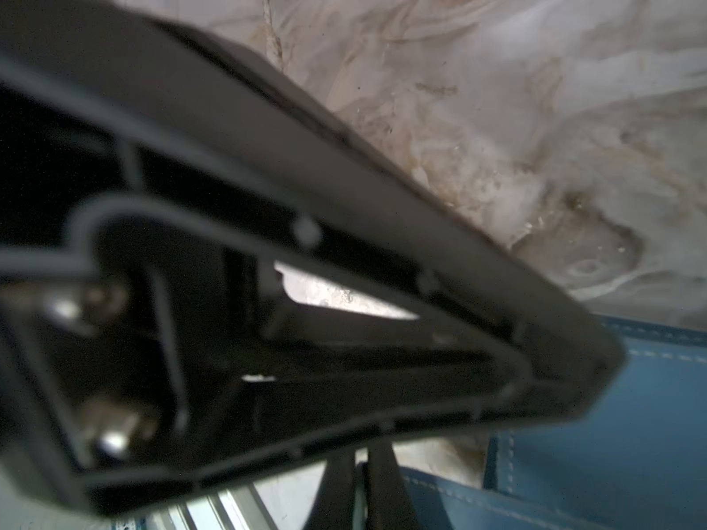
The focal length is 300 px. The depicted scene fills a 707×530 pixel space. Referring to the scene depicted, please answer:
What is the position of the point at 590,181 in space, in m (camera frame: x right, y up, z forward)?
(0.078, 0.026, 0.095)

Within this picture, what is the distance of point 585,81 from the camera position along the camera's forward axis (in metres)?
0.097

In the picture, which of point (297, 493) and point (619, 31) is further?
point (297, 493)

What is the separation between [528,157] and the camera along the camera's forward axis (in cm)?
10.4

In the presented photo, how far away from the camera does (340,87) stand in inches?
5.71

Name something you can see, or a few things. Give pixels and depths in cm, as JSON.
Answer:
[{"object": "card holder", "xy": [678, 413], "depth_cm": 8.2}]

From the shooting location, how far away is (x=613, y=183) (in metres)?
0.092

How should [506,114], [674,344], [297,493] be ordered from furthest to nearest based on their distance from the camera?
[297,493]
[506,114]
[674,344]

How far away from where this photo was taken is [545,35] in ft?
0.338

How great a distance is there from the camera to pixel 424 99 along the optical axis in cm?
12.4

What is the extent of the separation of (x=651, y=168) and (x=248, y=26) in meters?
0.208

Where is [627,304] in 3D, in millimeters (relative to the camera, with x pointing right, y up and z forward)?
(85, -11, 89)

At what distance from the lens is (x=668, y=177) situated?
86 millimetres

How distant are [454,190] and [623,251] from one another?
0.186 ft

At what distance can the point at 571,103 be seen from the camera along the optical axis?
0.323ft

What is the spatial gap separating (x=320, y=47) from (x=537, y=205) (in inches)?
5.00

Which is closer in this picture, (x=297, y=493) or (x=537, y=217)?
(x=537, y=217)
